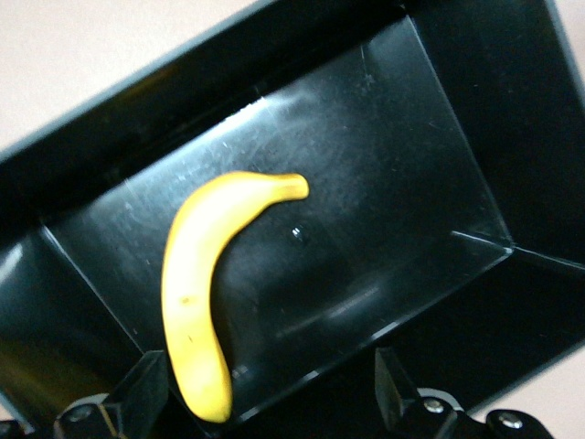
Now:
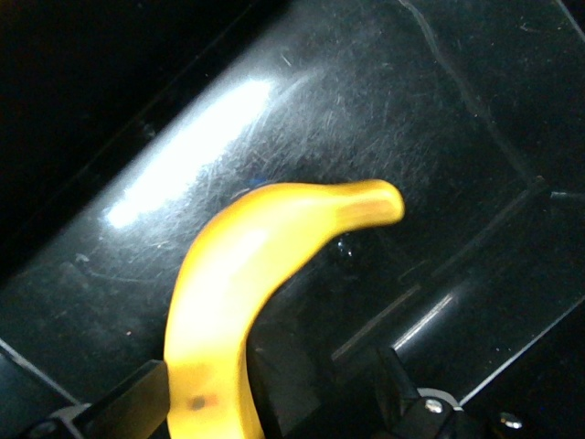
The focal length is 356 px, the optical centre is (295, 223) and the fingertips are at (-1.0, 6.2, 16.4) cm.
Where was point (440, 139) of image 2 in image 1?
[369, 180]
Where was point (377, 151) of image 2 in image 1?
[329, 179]
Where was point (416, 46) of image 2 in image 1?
[365, 120]
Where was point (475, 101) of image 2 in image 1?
[394, 161]
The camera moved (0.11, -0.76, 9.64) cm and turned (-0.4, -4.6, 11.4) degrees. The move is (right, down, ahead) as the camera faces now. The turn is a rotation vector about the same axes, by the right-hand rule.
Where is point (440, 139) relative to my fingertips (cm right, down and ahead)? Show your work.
Same point in image 1: (369, 180)
Lens distortion: small
Without the rotation = (369, 180) rotated by (0.4, 4.6, -11.4) degrees = (389, 160)
Parallax in x = 389 - 440 = -51 px
Pixels from centre = 389 - 295 = 94 px
Depth = (focal length × move right - pixels from centre × move ahead) / parallax = (356 × 0.11 - 94 × 9.64) / (-51) = (39.16 - 906.16) / (-51) = -867 / (-51) = 17.0 cm
Right of the camera = (x - centre x) × depth / focal length = (440 - 295) × 17.0 / 356 = 6.9 cm
Down from the camera = (y - centre y) × depth / focal length = (139 - 223) × 17.0 / 356 = -4.0 cm
From the fingertips = (right, down, depth) - fingertips = (6.9, -4.0, 17.0) - (-1.0, 6.2, 16.4) = (7.9, -10.2, 0.6) cm
Between the fingers? no
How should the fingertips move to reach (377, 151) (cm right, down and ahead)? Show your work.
Same point in image 1: (329, 179)
Lens distortion: small
Without the rotation = (329, 179) rotated by (0.4, 4.6, -11.4) degrees = (348, 167)
Parallax in x = 348 - 377 = -29 px
Pixels from centre = 348 - 295 = 53 px
Depth = (focal length × move right - pixels from centre × move ahead) / parallax = (356 × 0.11 - 53 × 9.64) / (-29) = (39.16 - 510.92) / (-29) = -471.76 / (-29) = 16.3 cm
Right of the camera = (x - centre x) × depth / focal length = (377 - 295) × 16.3 / 356 = 3.8 cm
Down from the camera = (y - centre y) × depth / focal length = (151 - 223) × 16.3 / 356 = -3.3 cm
From the fingertips = (right, down, depth) - fingertips = (3.8, -3.3, 16.3) - (-1.0, 6.2, 16.4) = (4.8, -9.5, -0.1) cm
Between the fingers? no
